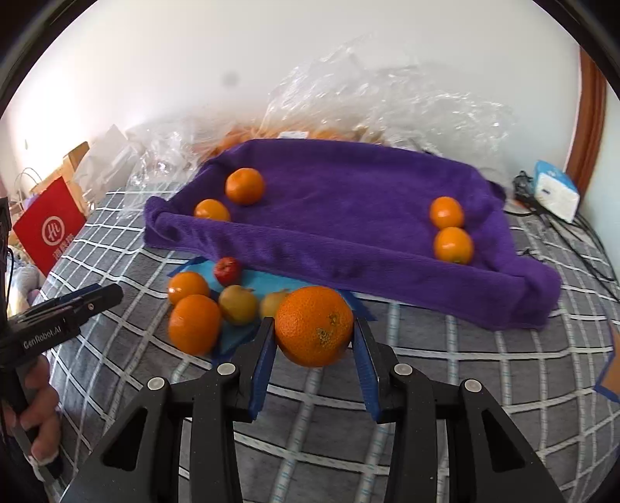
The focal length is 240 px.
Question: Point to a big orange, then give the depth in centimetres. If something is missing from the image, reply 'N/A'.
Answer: (314, 325), 10.0 cm

